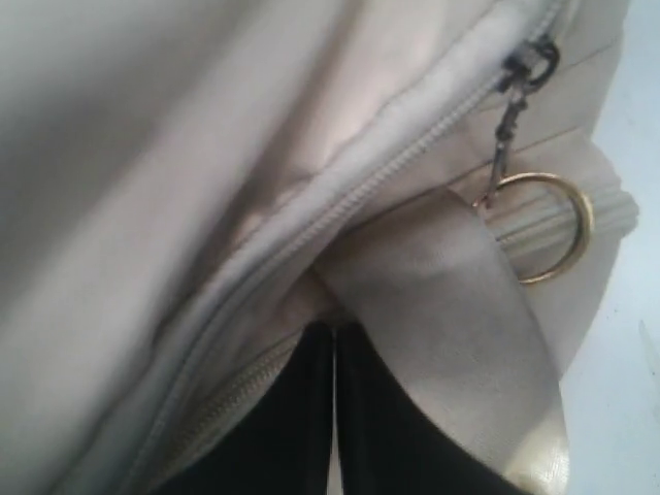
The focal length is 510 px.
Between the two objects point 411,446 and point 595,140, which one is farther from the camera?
point 595,140

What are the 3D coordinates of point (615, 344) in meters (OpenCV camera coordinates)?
(0.137, 0.058, 0.244)

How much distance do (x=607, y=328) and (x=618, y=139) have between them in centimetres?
11.4

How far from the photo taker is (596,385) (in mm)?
234

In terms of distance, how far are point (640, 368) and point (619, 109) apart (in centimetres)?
15.1

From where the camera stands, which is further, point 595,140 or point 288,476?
point 595,140

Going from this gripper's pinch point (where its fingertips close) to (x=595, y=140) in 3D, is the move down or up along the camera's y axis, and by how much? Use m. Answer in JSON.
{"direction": "up", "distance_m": 0.079}

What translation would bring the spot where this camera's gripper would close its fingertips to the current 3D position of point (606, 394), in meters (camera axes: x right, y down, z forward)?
(0.126, 0.046, 0.114)

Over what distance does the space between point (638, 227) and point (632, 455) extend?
116 mm

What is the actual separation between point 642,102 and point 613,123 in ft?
0.115

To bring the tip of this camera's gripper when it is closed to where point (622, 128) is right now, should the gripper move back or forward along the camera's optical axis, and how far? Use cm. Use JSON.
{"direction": "forward", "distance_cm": 18.0}

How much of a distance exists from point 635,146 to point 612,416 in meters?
0.155

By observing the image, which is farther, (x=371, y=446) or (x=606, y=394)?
(x=606, y=394)

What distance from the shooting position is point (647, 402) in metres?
0.239

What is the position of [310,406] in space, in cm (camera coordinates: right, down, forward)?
(-0.3, 2.9, 8.1)

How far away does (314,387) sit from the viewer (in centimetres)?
8.7

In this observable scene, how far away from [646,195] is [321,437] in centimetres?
27.6

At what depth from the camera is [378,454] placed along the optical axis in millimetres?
68

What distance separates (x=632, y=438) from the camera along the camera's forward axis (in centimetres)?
23.0

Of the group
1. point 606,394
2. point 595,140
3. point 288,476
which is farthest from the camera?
point 595,140

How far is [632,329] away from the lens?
0.251 meters

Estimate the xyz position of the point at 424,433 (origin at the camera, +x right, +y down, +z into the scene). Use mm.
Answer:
(14, 30, 74)

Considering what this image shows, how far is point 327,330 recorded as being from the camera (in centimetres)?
11.1

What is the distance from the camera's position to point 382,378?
0.296 feet

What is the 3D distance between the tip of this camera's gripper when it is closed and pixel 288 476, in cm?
5.8

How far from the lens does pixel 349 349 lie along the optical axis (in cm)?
10.0

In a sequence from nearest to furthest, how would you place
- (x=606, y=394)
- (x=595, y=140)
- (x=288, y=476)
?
(x=288, y=476)
(x=606, y=394)
(x=595, y=140)
